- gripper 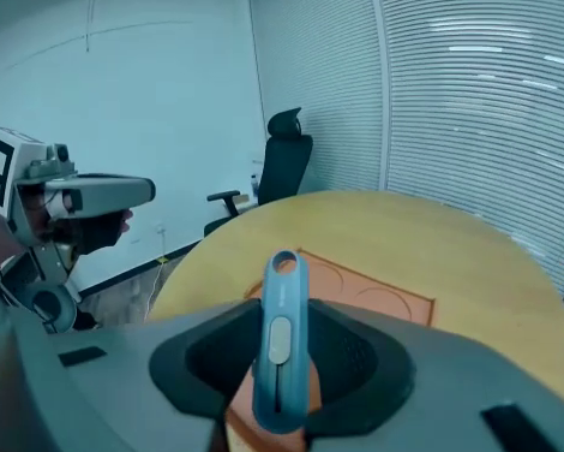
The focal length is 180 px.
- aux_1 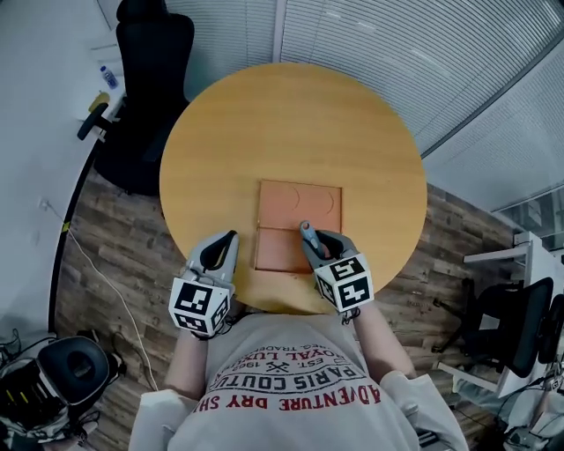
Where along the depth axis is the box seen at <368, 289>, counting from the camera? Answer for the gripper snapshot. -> ~0.245 metres
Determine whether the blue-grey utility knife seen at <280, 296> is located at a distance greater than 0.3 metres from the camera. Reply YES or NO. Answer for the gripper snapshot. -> NO
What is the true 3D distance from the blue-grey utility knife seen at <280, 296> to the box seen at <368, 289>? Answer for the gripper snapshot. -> ~0.196 metres
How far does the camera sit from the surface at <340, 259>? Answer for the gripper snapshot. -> ~0.407 metres
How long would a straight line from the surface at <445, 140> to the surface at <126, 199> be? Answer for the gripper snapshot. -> ~0.946 metres
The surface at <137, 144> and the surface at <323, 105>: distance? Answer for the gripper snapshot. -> ~1.446 metres
